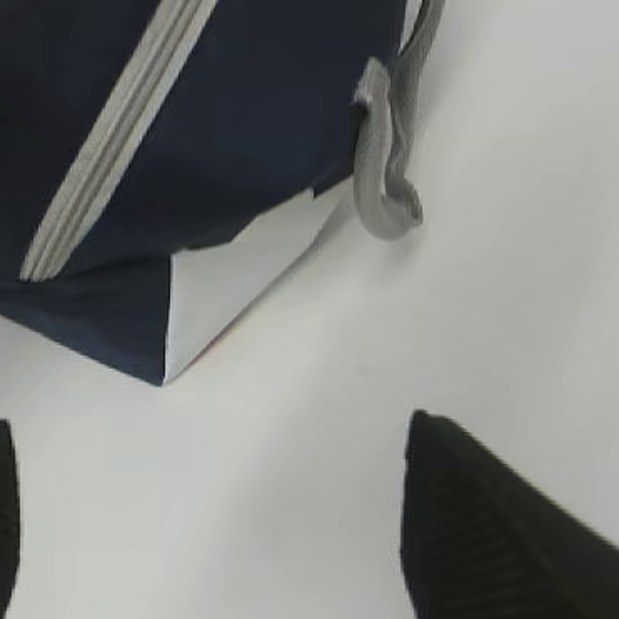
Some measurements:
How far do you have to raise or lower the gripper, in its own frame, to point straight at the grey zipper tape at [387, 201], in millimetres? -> down: 26 mm
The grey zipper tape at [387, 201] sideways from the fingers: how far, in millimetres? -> right: 76 mm
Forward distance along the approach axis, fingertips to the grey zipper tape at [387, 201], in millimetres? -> 220 mm
